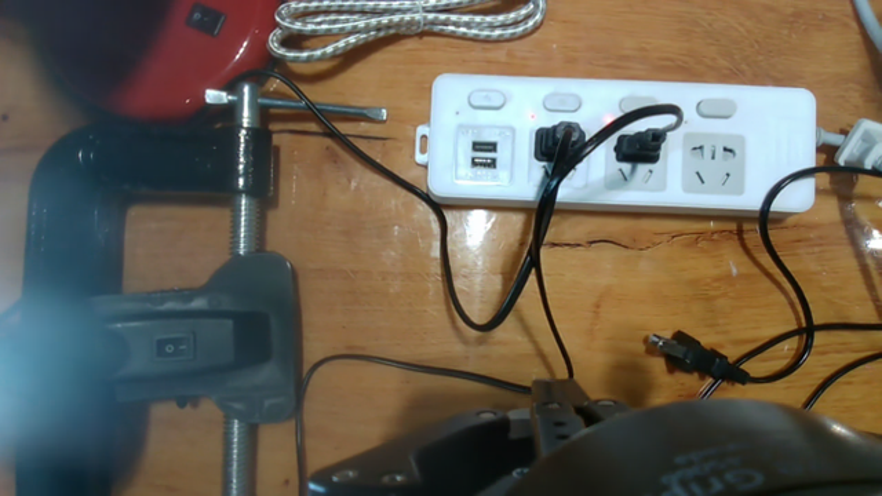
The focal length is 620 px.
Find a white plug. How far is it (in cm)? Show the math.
Position in the image: (859, 153)
Opposite edges: (858, 121), (858, 166)
Apparent size = 166 − 121 = 45 px
Real size ≈ 2.5 cm
Depth = focal length × real size / apparent size = 620 × 2.5 / 45 = 34.4 cm
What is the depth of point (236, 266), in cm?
34.1
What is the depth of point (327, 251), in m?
0.37
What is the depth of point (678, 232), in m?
0.37
